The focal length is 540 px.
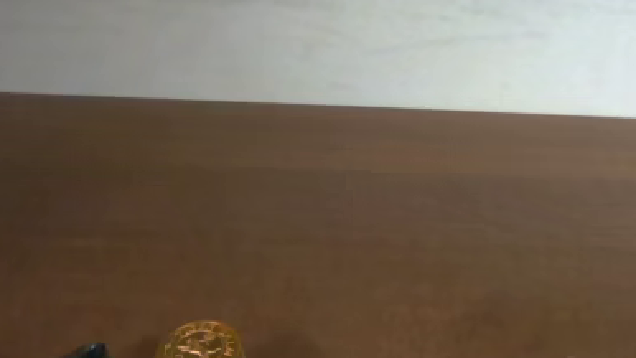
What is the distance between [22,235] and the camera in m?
0.422

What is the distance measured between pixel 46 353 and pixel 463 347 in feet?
0.791

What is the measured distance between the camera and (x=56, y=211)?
0.450 meters

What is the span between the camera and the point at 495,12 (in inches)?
21.97

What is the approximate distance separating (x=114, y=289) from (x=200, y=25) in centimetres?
33.7

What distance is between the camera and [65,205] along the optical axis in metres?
0.457

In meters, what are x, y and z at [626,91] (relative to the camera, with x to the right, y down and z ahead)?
(0.356, -0.101, 0.579)

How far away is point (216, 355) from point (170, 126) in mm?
380

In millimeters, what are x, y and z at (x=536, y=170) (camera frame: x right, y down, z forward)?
(208, -8, 490)

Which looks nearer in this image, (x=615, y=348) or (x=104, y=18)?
(x=615, y=348)

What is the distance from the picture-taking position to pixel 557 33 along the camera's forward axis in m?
0.560

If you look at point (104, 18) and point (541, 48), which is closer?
point (541, 48)

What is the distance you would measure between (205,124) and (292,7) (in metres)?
0.157

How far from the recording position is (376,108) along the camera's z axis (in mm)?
623

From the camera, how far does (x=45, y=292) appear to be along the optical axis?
368mm

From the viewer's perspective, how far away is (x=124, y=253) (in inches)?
15.78

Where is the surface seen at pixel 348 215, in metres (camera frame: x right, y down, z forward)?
(0.026, 0.029, 0.435)

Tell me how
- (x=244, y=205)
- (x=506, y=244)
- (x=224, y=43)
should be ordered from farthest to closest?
1. (x=224, y=43)
2. (x=244, y=205)
3. (x=506, y=244)

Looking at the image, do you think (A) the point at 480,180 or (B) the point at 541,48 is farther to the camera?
(B) the point at 541,48

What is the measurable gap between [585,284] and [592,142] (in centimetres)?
24.0

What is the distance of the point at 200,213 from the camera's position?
1.451ft

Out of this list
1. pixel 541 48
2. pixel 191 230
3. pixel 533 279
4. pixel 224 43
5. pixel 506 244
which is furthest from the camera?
pixel 224 43

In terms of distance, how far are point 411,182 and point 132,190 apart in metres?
0.240
